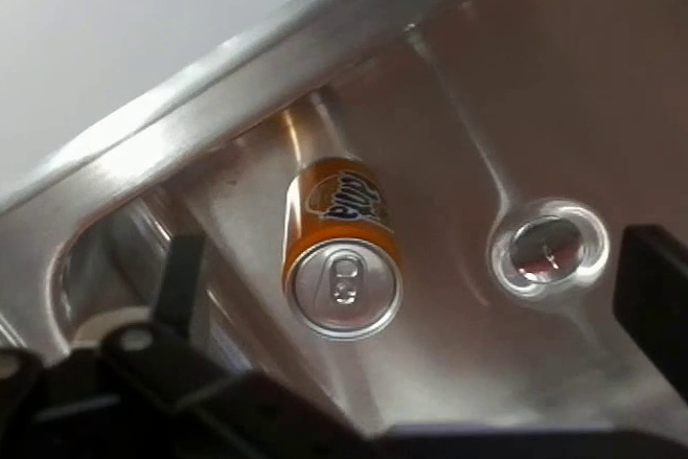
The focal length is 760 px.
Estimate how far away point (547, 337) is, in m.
0.475
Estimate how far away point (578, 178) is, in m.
0.440
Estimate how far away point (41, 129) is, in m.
0.322
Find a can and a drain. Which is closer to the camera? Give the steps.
Can: at (342, 260), depth: about 34.5 cm
Drain: at (551, 239), depth: about 45.6 cm
Compare the depths: 34.5 < 45.6
Closer: can
